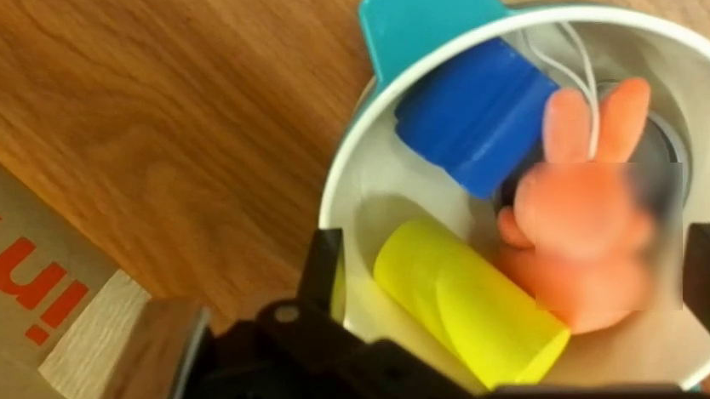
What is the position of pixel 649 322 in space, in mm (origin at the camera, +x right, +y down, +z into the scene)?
(93, 39, 191)

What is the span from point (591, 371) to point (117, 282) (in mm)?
193

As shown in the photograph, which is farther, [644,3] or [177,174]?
[177,174]

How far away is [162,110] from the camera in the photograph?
0.719 feet

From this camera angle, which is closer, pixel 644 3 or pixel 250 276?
pixel 644 3

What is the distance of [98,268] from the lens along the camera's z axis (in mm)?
271

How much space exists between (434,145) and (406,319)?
6.1 cm

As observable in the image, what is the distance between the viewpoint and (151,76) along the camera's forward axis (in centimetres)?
21.5

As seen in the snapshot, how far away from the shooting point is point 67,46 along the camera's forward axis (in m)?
0.213

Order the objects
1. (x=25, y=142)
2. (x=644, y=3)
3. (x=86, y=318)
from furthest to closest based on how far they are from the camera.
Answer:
1. (x=86, y=318)
2. (x=25, y=142)
3. (x=644, y=3)

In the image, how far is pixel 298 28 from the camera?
0.675 ft

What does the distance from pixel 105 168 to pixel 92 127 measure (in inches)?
0.59

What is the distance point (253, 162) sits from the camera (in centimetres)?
22.5

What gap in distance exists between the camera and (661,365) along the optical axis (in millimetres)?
181

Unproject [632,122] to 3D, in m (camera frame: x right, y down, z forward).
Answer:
(0.079, -0.022, 0.171)

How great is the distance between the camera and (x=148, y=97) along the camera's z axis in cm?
21.8

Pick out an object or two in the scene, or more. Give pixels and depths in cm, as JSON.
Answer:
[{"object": "yellow cylinder", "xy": [468, 301], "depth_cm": 18.4}]

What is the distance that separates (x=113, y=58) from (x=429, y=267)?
0.125m
